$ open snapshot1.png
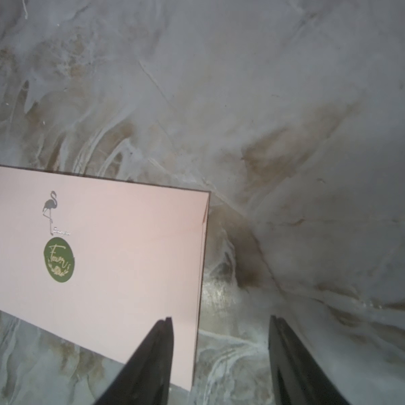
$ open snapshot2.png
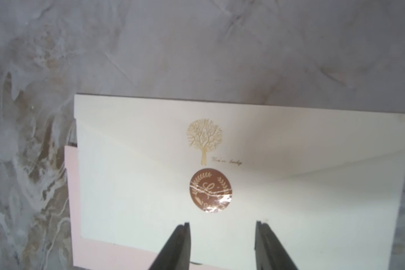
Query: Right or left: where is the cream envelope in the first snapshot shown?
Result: left
